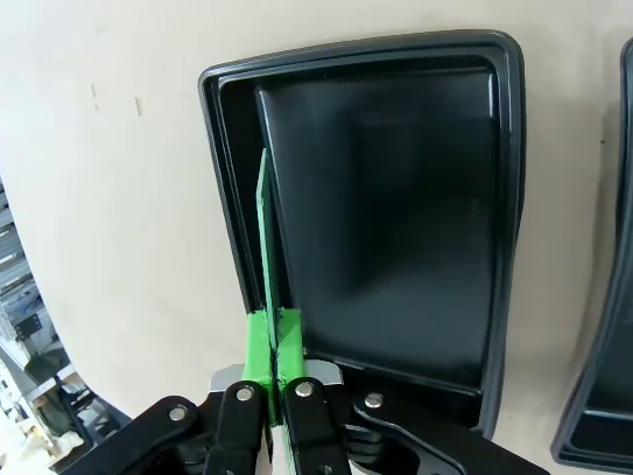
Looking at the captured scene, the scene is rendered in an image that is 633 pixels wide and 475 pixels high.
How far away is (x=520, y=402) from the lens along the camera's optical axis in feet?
0.655

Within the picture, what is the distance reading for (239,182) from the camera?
0.201 meters

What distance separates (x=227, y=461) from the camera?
0.076 meters

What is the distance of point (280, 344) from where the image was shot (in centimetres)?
12.8

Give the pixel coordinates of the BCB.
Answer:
(266, 232)

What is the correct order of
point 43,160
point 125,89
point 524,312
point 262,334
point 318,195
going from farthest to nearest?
point 43,160 → point 125,89 → point 318,195 → point 524,312 → point 262,334

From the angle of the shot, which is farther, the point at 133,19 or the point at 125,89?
the point at 125,89

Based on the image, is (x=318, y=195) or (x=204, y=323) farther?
(x=204, y=323)

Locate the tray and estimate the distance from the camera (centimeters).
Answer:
[391, 56], 14.0 centimeters

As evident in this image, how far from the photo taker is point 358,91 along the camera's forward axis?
7.05 inches

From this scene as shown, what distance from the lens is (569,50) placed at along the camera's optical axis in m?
0.129

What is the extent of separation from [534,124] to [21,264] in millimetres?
2227

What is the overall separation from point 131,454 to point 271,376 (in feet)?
0.149

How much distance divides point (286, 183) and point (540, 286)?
0.445 feet

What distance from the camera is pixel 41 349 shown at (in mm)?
2110

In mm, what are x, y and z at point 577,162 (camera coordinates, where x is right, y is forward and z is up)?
(105, 145, 29)

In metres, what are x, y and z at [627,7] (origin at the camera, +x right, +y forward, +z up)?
(0.117, 0.109, 0.084)

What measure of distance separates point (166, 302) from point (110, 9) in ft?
0.762

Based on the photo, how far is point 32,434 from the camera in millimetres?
1684
